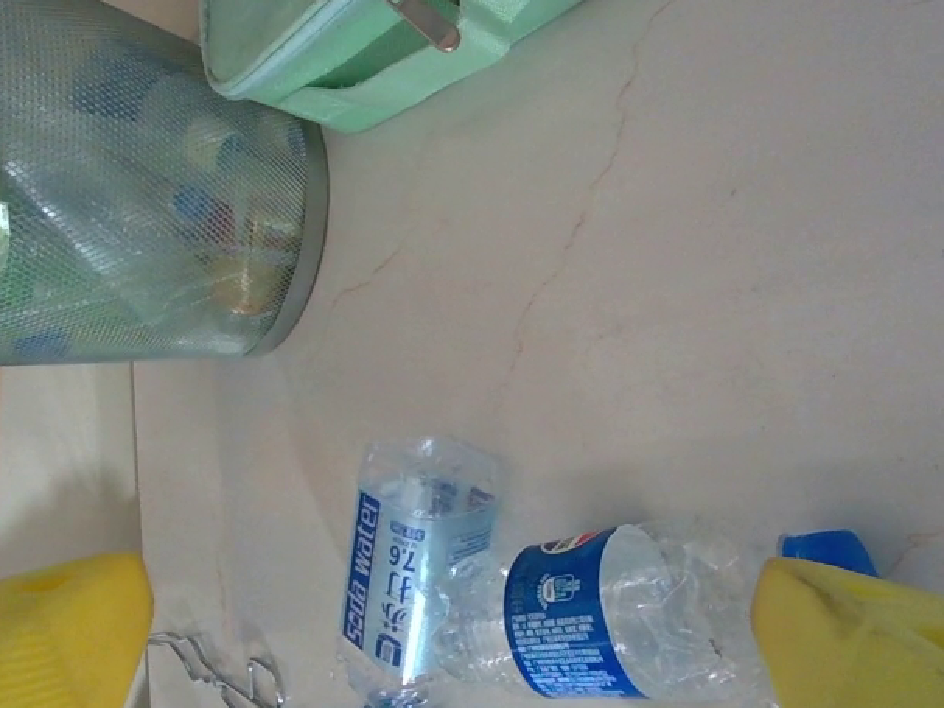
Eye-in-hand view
Input: If a photographer sorted just the blue-capped bottle at (426, 498) and the blue cap at (842, 550) into near and far layers, would the blue-capped bottle at (426, 498) go in the foreground or the background?
Output: The background.
Input: Which word wrongly describes where the blue cap at (842, 550) is relative to the blue-capped bottle at (426, 498), left or right?
Output: Left.
Input: If the blue cap at (842, 550) were moved to exactly where the blue-capped bottle at (426, 498) is, would it look bigger in the photo?
Output: No.
Input: To wedge a folded napkin into the gap between the blue-capped bottle at (426, 498) and the blue cap at (842, 550), which side of the blue cap at (842, 550) should it go against, from the camera's view: left or right?
Output: Left.
